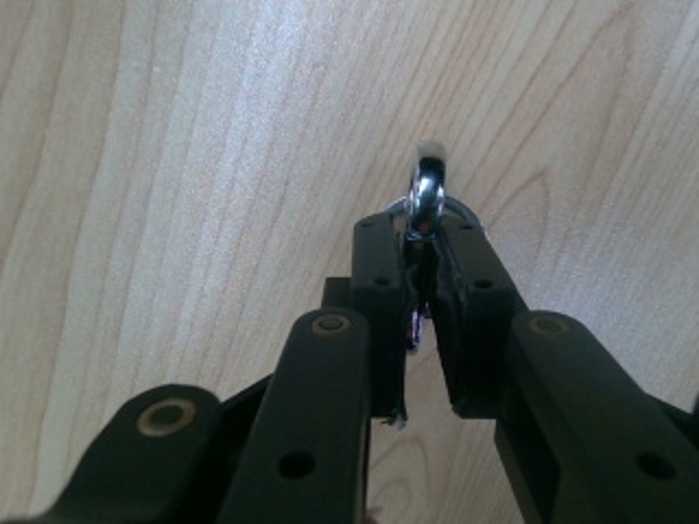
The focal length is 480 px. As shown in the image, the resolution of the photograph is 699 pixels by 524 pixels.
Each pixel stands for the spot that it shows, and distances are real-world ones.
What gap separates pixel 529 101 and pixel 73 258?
12.1 cm

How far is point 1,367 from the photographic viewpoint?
0.451 ft

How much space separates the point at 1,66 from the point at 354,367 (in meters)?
0.115

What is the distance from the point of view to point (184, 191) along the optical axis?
0.396ft

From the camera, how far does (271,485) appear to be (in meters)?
0.049

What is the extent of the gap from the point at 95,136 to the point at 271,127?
0.044m

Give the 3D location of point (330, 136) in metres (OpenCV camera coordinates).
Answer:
(-0.004, -0.030, 0.114)

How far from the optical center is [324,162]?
0.116m

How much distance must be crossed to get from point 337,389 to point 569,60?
0.303 feet

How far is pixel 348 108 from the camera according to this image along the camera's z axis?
0.368 feet

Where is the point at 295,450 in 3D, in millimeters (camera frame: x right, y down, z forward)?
(-6, 21, 53)

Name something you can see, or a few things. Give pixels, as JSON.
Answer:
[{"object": "small shiny metal ring", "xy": [427, 195]}]

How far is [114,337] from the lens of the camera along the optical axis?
0.434 ft

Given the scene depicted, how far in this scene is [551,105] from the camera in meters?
0.108

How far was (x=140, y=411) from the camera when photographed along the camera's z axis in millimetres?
63
